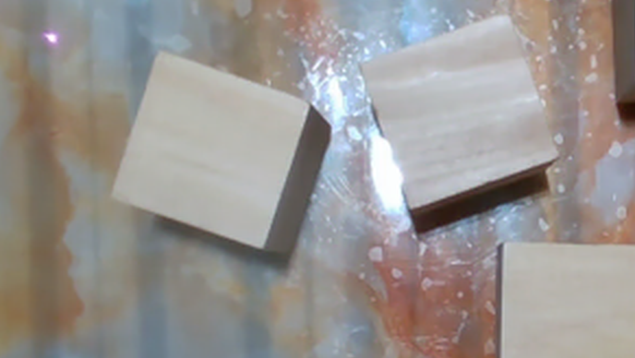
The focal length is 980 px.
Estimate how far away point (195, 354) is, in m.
0.429
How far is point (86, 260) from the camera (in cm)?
42.9
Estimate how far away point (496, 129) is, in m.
0.371
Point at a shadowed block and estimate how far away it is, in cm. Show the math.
Position in the image: (457, 101)
Edges: (435, 40), (487, 188)
Span in the image = sqrt((487 - 435)^2 + (188 - 40)^2) = 157 px
Actual span ≈ 5.9 cm
Depth = focal length * actual span / span in the image = 980 * 5.9 / 157 = 36.8 cm
